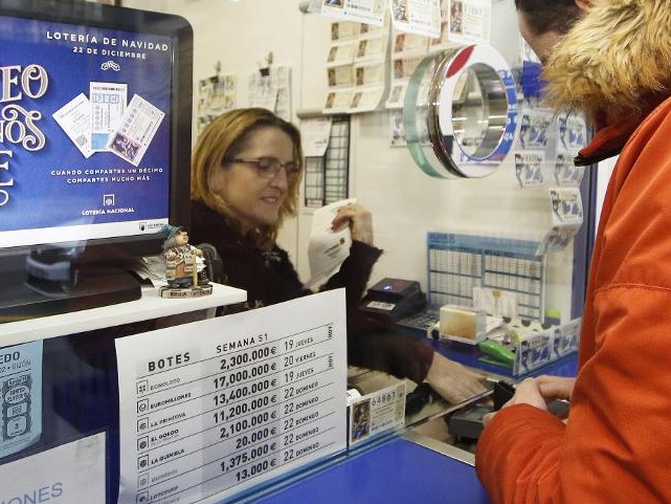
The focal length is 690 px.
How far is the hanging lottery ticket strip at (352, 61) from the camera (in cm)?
132.8
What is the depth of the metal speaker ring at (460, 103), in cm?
148.9
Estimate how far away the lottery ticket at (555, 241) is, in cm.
181.5
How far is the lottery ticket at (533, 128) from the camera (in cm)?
172.1
